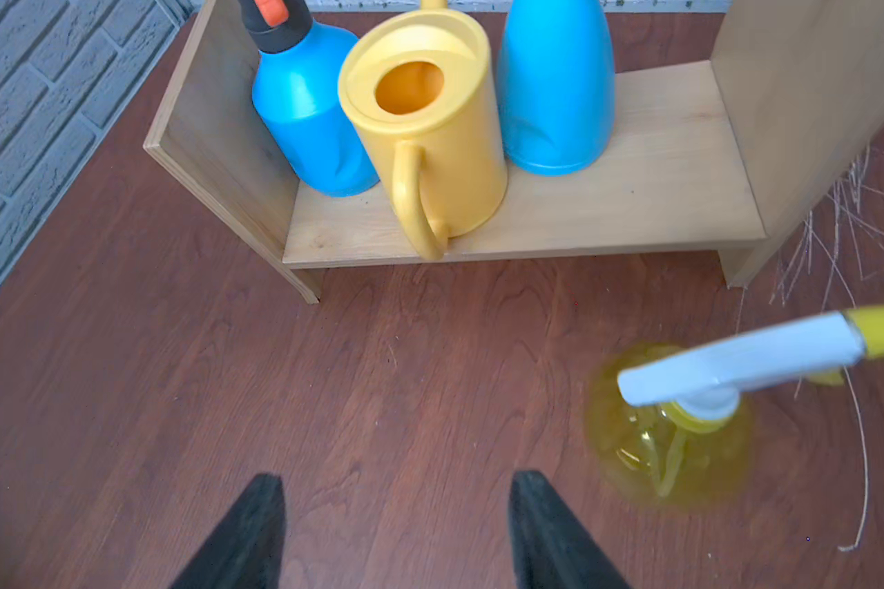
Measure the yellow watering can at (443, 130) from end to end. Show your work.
Real size ≈ 14.3 cm
Edge pixels: (389, 20), (487, 218)
Apparent size = √((487 - 389)² + (218 - 20)²) = 221 px
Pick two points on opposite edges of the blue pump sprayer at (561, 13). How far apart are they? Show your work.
Real size ≈ 5.4 cm
Edge pixels: (510, 13), (603, 13)
Apparent size = 603 - 510 = 93 px
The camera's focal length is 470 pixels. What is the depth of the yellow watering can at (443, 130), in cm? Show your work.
Depth = focal length × real size / apparent size = 470 × 14.3 / 221 = 30.4 cm
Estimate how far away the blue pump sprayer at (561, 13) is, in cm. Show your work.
Depth = focal length × real size / apparent size = 470 × 5.4 / 93 = 27.3 cm
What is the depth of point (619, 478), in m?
0.32
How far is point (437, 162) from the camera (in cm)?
28.3
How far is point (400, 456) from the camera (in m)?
0.37
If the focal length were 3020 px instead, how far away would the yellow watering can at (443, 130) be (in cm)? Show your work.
Depth = focal length × real size / apparent size = 3020 × 14.3 / 221 = 195.4 cm
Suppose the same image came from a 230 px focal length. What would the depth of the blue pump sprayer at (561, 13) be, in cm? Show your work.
Depth = focal length × real size / apparent size = 230 × 5.4 / 93 = 13.4 cm
